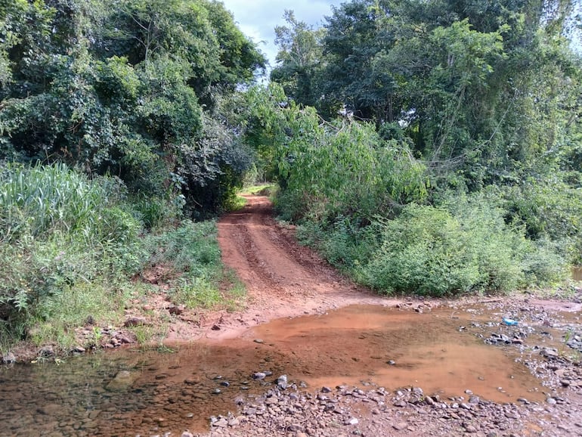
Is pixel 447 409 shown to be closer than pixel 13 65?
Yes

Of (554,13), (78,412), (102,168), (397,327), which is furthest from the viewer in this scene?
(554,13)

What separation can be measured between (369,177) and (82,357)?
774cm

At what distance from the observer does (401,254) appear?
9.07 meters

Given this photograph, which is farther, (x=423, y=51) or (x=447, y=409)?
(x=423, y=51)

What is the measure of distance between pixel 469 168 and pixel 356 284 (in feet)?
20.1

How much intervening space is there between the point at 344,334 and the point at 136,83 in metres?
8.33

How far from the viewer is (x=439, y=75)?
42.7ft

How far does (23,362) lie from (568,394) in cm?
671

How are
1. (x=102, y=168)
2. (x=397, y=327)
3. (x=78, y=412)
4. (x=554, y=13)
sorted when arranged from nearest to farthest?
(x=78, y=412)
(x=397, y=327)
(x=102, y=168)
(x=554, y=13)

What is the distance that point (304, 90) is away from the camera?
19.5 m

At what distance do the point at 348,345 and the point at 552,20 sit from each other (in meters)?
14.2

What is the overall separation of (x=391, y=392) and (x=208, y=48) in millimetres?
13336

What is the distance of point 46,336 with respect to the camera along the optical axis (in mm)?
5543

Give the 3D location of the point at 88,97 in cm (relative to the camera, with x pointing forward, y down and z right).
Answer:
(942, -295, -493)

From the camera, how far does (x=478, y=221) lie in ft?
34.1

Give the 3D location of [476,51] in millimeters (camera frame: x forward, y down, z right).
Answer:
(11648, -5027, 5572)

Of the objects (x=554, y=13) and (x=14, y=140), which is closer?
(x=14, y=140)

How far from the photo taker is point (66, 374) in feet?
16.0

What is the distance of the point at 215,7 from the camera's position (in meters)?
16.4

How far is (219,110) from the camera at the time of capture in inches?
631

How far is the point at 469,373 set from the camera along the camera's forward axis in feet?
16.0

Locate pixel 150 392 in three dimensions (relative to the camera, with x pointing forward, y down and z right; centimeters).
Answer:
(439, 197, -160)
